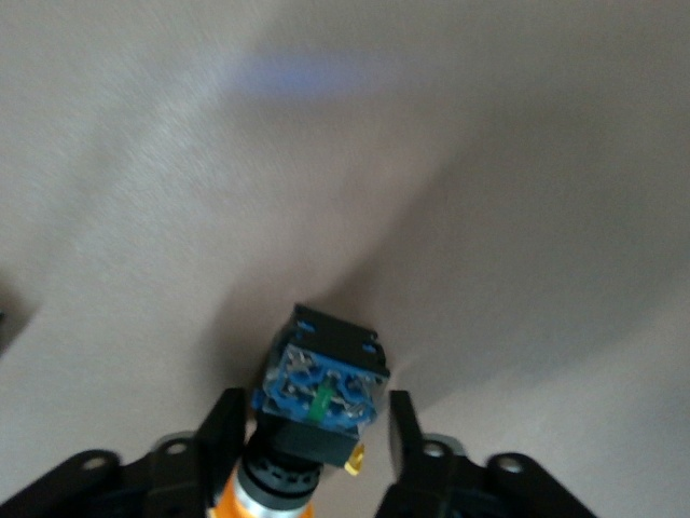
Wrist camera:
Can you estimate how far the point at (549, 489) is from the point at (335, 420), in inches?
Roughly 2.3 in.

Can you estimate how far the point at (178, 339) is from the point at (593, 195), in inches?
Roughly 5.9 in.

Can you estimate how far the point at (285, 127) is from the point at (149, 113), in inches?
Roughly 1.6 in.

